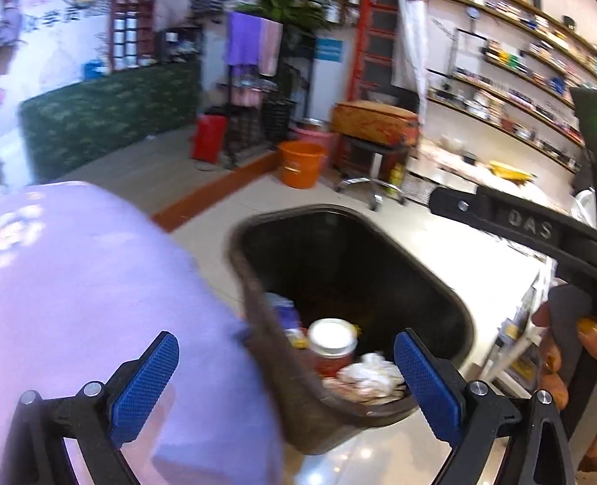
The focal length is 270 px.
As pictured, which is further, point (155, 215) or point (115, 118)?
point (115, 118)

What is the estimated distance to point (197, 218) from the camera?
146.0 cm

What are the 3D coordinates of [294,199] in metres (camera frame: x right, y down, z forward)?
(-0.027, -0.278, 1.723)

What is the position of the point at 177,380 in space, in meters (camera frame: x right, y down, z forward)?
(-0.080, 0.090, 0.148)

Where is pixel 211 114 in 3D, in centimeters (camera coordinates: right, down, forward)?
(-58.4, -88.7, 164.7)

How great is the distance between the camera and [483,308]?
111.9cm

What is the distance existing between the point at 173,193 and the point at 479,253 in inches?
76.09

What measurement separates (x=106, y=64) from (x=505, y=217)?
310.4 cm

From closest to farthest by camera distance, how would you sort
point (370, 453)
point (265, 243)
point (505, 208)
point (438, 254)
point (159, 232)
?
1. point (505, 208)
2. point (159, 232)
3. point (265, 243)
4. point (370, 453)
5. point (438, 254)

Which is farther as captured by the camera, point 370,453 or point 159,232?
point 370,453

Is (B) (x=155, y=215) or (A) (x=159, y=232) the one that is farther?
(B) (x=155, y=215)

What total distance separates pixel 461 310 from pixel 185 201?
1.394 metres

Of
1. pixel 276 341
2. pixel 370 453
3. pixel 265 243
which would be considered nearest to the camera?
pixel 276 341

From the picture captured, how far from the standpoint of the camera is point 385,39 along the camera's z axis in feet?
4.980

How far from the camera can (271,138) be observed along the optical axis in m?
2.087

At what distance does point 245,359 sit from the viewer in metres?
0.214

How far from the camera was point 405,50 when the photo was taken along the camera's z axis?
142.8cm

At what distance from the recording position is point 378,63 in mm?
1653

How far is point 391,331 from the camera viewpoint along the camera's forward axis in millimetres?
385

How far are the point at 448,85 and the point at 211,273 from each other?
83.10 inches

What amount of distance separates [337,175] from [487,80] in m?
1.492

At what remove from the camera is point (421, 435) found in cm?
62.6

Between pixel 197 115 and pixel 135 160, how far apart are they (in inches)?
47.89
